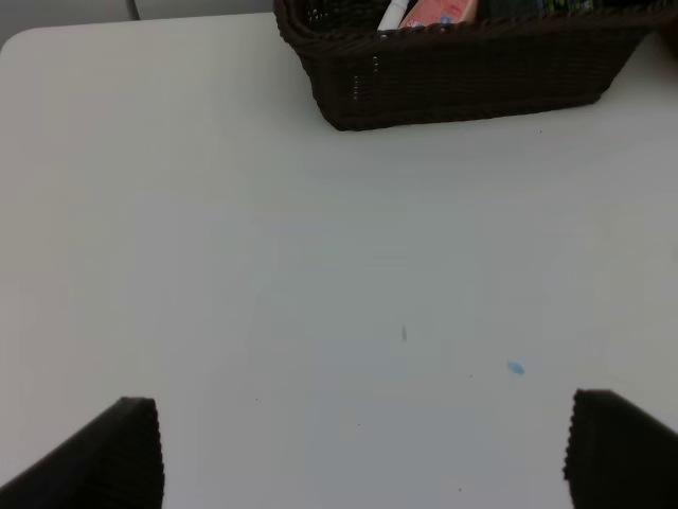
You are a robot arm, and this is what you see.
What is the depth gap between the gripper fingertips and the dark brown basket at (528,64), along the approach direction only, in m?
approx. 0.410 m

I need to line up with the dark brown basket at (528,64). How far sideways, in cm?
right 13.9 cm

